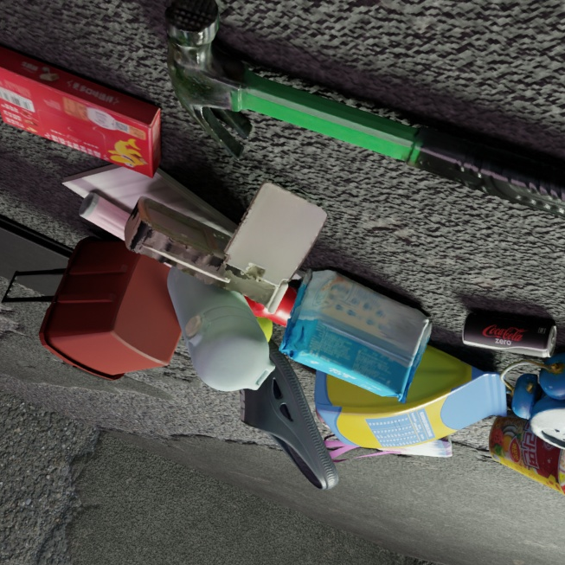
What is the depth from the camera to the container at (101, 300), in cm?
89.7
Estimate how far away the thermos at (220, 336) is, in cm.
72.3
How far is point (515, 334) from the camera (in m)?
0.726
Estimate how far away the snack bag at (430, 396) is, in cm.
92.5
